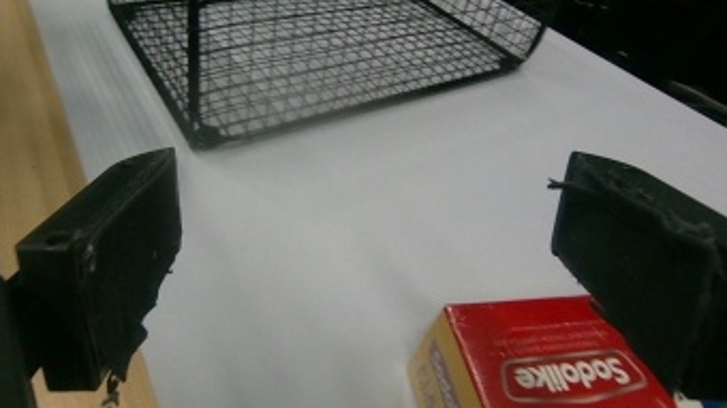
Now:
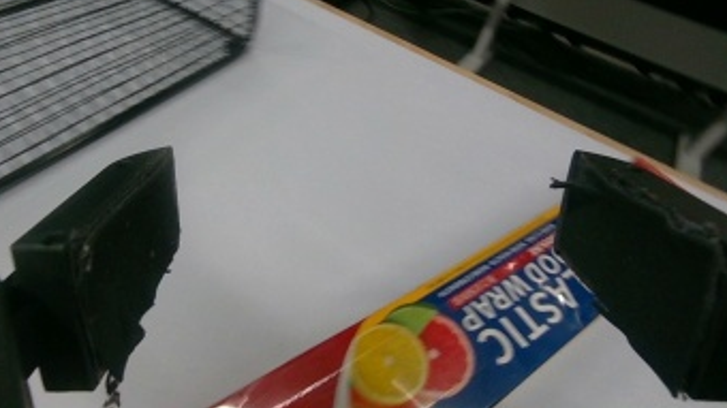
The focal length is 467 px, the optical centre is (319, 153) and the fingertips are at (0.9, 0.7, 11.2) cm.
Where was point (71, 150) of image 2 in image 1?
[354, 113]
